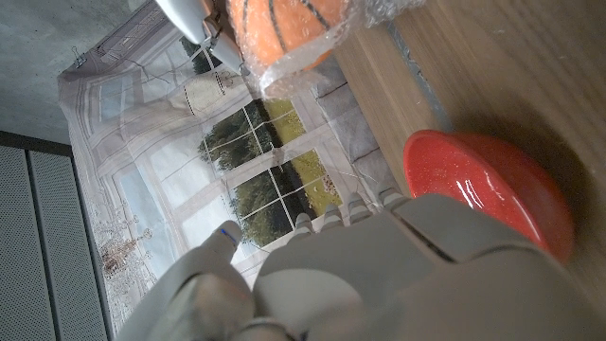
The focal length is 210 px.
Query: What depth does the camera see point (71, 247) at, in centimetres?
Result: around 108.1cm
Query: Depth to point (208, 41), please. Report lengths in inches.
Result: around 8.0in
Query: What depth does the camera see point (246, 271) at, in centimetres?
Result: around 46.9cm
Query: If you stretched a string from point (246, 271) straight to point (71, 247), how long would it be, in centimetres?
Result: around 122.2cm
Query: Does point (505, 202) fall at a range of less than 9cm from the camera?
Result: no
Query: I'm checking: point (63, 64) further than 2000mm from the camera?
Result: no
